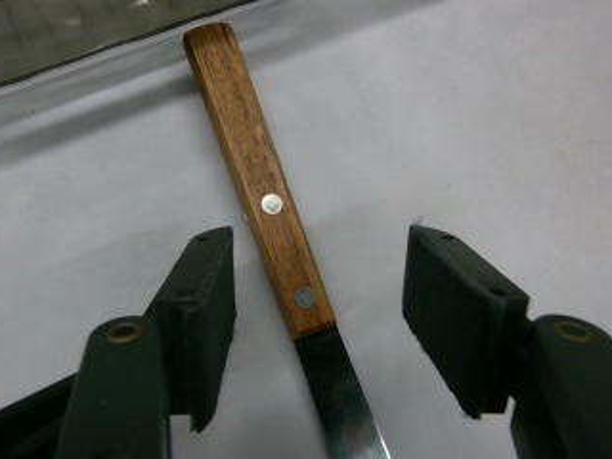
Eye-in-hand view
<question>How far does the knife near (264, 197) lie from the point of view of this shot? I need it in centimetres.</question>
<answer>11.6</answer>
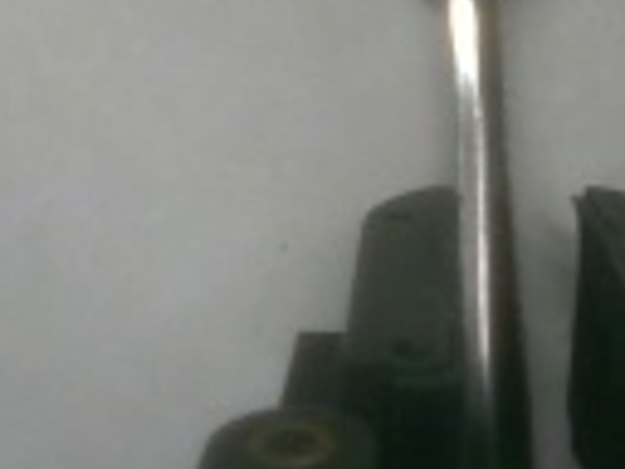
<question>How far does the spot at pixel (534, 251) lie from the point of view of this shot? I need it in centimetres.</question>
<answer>10.8</answer>
